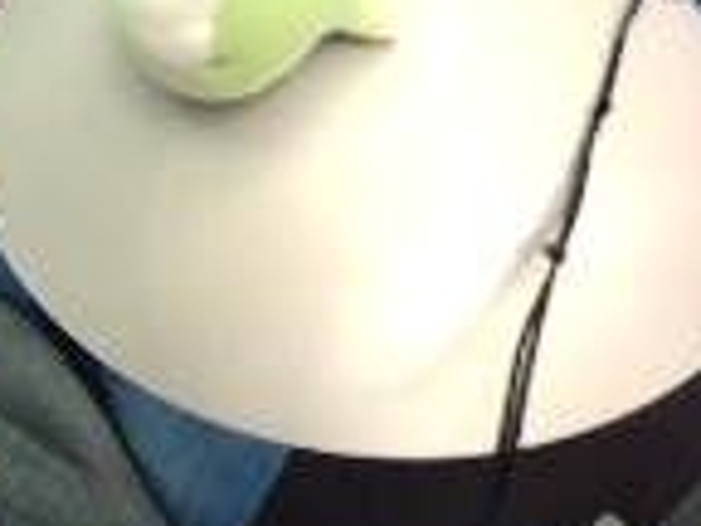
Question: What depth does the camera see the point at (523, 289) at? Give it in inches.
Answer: 7.3 in

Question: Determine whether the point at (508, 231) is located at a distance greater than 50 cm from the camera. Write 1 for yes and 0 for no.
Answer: 0

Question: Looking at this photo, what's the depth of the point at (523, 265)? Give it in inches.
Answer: 7.3 in

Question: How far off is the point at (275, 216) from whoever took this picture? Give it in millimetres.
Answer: 194 mm

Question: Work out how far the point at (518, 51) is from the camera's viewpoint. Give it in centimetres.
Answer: 18.7 cm

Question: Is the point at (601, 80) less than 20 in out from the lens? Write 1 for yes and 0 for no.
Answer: 1

